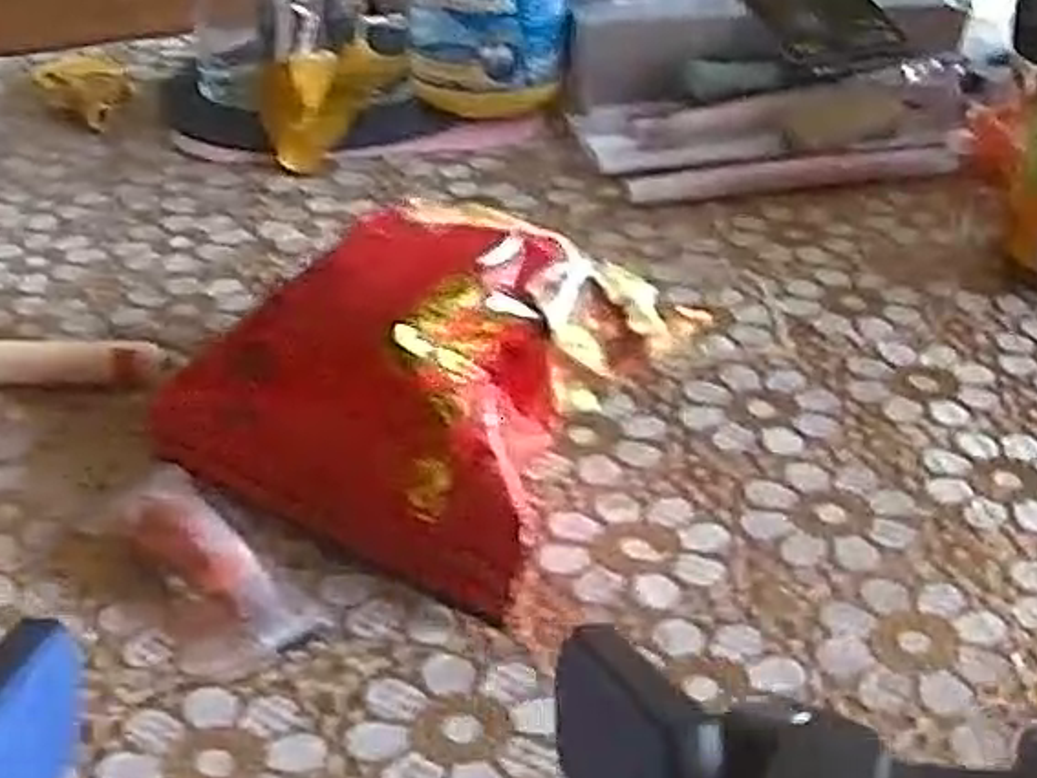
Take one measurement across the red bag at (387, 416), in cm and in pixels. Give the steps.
Actual size: about 8.5 cm
Edges: (316, 540), (505, 213)
Size in pixels = sqrt((505 - 316)^2 + (540 - 213)^2) = 378 px
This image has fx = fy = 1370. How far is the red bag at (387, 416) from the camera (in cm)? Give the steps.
Distance from the camera = focal length * actual size / size in pixels = 1370 * 8.5 / 378 = 30.8 cm
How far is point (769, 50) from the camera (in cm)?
49.3
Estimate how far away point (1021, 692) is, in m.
0.24
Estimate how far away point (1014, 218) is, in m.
0.38
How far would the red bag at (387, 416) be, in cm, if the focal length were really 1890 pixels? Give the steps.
Distance from the camera = focal length * actual size / size in pixels = 1890 * 8.5 / 378 = 42.5 cm
